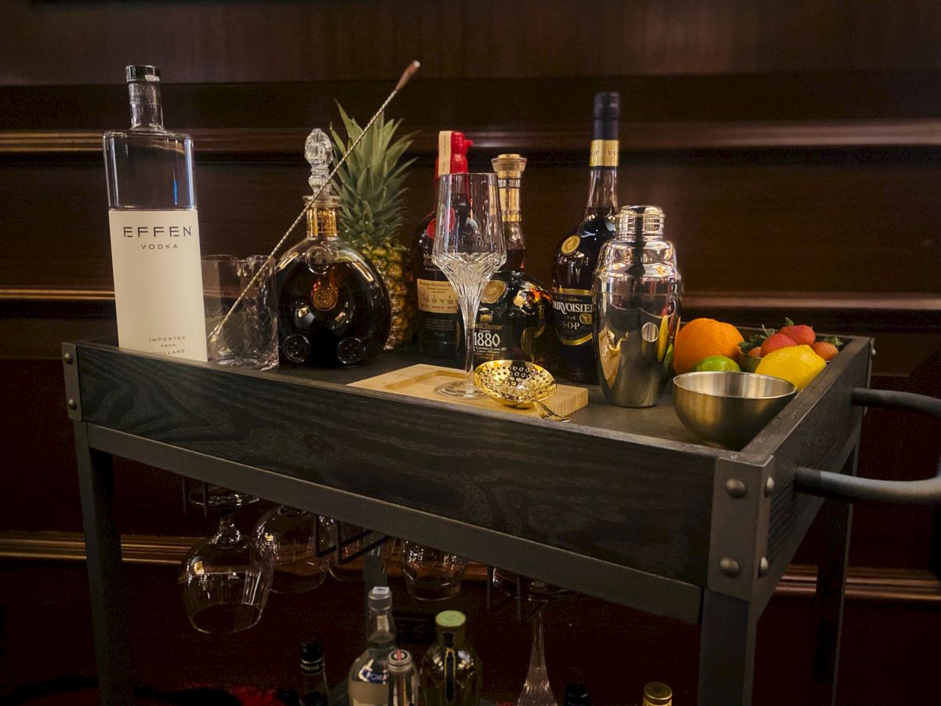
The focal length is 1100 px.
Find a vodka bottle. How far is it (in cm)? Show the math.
Location: (154, 230)
Opposite edges: (136, 66), (168, 354)
Size in the image = √((168 - 136)² + (354 - 66)²) = 290 px
Real size ≈ 30.5 cm
Distance = focal length × real size / size in the image = 1100 × 30.5 / 290 = 115.7 cm
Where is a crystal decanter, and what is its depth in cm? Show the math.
Location: (328, 285)
Opposite edges: (314, 131), (335, 364)
Size in the image = √((335 - 314)² + (364 - 131)²) = 234 px
Real size ≈ 26.3 cm
Distance = focal length × real size / size in the image = 1100 × 26.3 / 234 = 123.6 cm
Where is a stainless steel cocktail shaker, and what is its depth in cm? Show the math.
Location: (635, 307)
Opposite edges: (631, 405), (641, 206)
Size in the image = √((641 - 631)² + (405 - 206)²) = 199 px
Real size ≈ 19.3 cm
Distance = focal length × real size / size in the image = 1100 × 19.3 / 199 = 106.7 cm
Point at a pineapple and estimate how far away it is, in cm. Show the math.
Location: (377, 212)
Opposite edges: (338, 103), (400, 343)
Size in the image = √((400 - 338)² + (343 - 103)²) = 248 px
Real size ≈ 30.2 cm
Distance = focal length × real size / size in the image = 1100 × 30.2 / 248 = 134.0 cm
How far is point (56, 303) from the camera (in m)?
1.730
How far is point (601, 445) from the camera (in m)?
0.885
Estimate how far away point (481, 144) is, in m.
1.596
